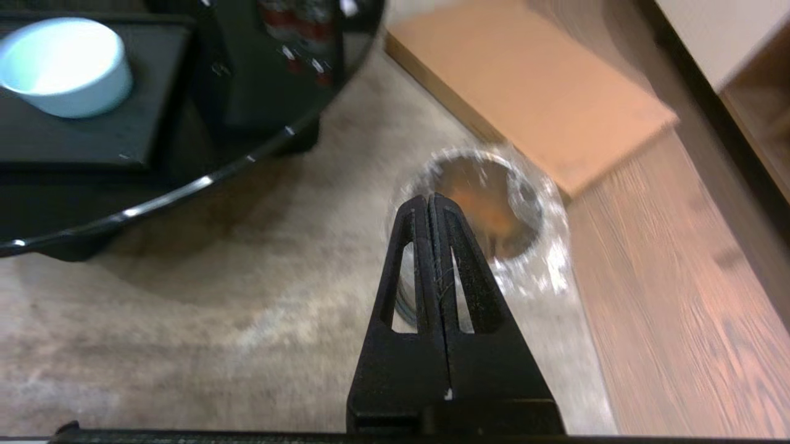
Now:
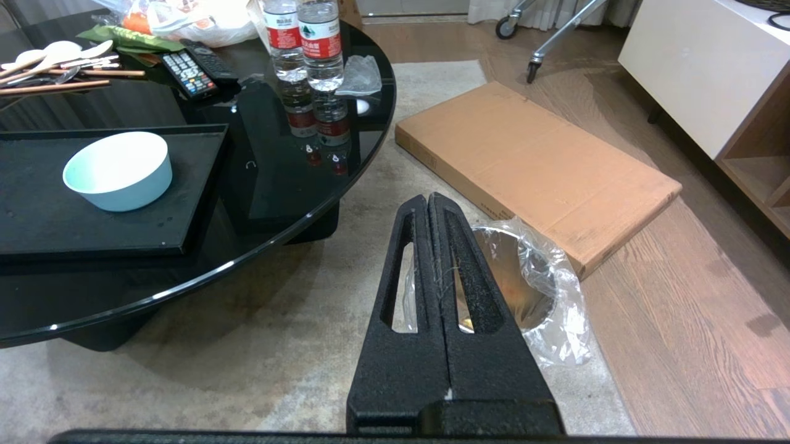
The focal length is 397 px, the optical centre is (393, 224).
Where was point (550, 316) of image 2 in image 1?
[534, 249]
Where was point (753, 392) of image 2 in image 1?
[705, 318]
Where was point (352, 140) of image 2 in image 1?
[336, 45]
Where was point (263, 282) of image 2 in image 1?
[241, 196]
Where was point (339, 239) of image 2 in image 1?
[320, 154]
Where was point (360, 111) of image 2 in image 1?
[345, 10]
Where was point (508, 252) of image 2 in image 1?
[497, 180]
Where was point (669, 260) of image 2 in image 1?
[652, 192]
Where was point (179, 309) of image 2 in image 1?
[152, 222]
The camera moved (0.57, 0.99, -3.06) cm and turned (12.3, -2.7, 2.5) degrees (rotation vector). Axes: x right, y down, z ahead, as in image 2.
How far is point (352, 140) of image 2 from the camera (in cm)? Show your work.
Same point in image 1: (336, 45)
Lens distortion: small
Corrected for the turn = (336, 45) rotated by (-12.3, 2.7, -2.5) degrees = (353, 143)
Disparity in y = 143 - 140 = 3 px, too small to triangulate
Depth by eye ≈ 62.2 cm
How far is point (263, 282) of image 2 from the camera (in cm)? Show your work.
Same point in image 1: (241, 196)
Lens distortion: small
Corrected for the turn = (241, 196) rotated by (-12.3, 2.7, -2.5) degrees = (262, 288)
Disparity in y = 288 - 282 = 6 px, too small to triangulate
Depth by eye ≈ 94.2 cm
